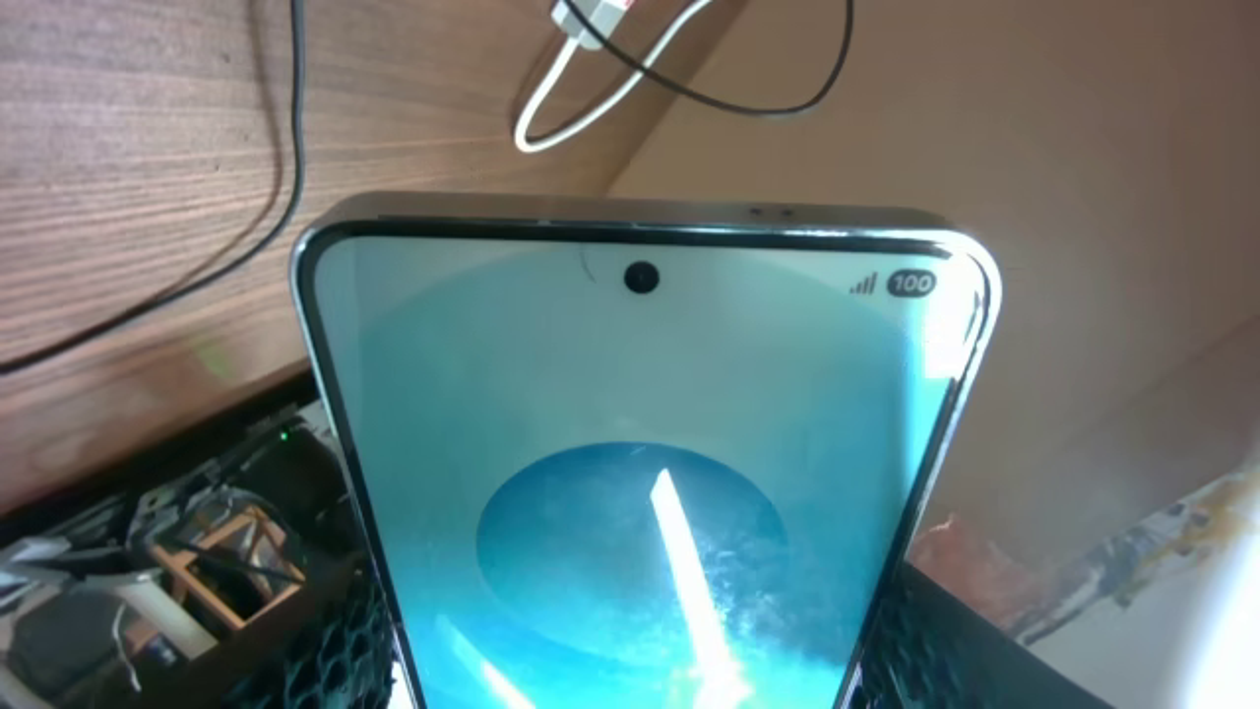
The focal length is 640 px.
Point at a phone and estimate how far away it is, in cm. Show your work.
Position in the image: (644, 385)
Edge pixels: (345, 449), (940, 461)
Apparent size = sqrt((940 - 345)^2 + (461 - 449)^2) = 595 px
Physical size ≈ 6.9 cm
Distance from the camera = focal length * physical size / apparent size = 640 * 6.9 / 595 = 7.4 cm
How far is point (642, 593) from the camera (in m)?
0.086
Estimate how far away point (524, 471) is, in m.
0.076
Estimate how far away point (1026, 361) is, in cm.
75.7
